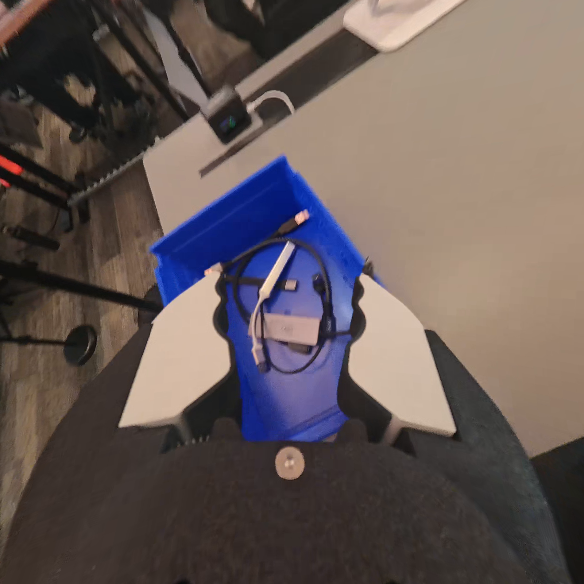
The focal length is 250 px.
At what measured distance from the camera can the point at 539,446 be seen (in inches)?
9.05

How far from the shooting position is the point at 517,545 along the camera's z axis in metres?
0.043

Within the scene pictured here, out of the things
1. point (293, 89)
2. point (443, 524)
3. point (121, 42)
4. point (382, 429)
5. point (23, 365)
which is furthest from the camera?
point (23, 365)

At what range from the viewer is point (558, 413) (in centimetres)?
23.2

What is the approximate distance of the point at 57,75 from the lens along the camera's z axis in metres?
1.576

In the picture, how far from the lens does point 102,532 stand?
4.0cm

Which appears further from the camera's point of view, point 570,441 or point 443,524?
point 570,441

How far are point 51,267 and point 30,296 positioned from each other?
256 mm

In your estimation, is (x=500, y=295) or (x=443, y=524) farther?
(x=500, y=295)

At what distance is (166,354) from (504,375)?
0.319m

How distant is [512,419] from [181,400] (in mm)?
318

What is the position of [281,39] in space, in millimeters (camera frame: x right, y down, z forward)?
(-40, -1033, 1017)

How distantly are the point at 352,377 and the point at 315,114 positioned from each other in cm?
50.1

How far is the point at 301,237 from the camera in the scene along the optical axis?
1.224 ft

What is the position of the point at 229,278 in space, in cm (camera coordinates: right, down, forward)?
(-9.7, -2.1, 38.3)

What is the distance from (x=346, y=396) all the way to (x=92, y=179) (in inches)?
106.75

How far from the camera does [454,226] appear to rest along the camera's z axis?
311 millimetres

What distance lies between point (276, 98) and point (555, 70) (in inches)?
16.48

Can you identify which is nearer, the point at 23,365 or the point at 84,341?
the point at 84,341

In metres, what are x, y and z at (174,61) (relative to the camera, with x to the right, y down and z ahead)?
(-0.629, -1.240, 1.337)

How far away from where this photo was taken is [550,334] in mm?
251

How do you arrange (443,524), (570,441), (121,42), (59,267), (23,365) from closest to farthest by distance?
(443,524), (570,441), (121,42), (23,365), (59,267)

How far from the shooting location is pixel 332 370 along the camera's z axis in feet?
0.997
